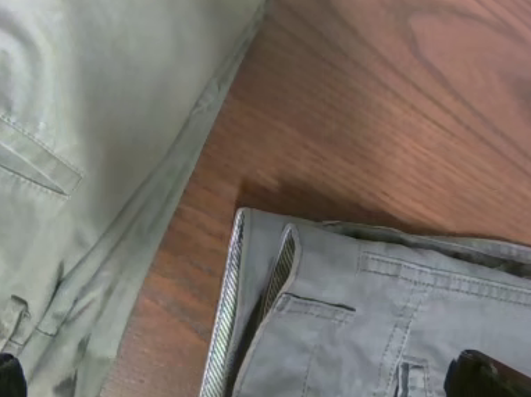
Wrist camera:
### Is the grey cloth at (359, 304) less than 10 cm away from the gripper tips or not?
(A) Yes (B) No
B

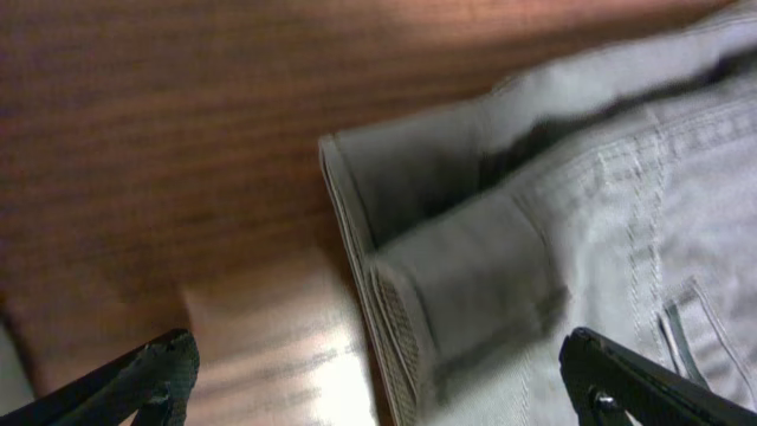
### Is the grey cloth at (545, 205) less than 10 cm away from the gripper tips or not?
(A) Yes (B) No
A

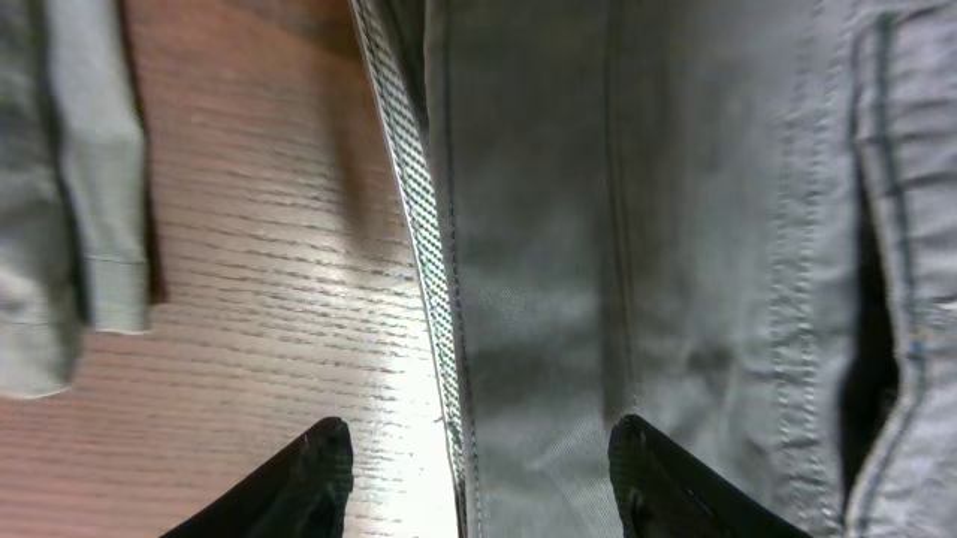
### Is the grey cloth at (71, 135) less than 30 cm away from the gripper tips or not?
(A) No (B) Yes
B

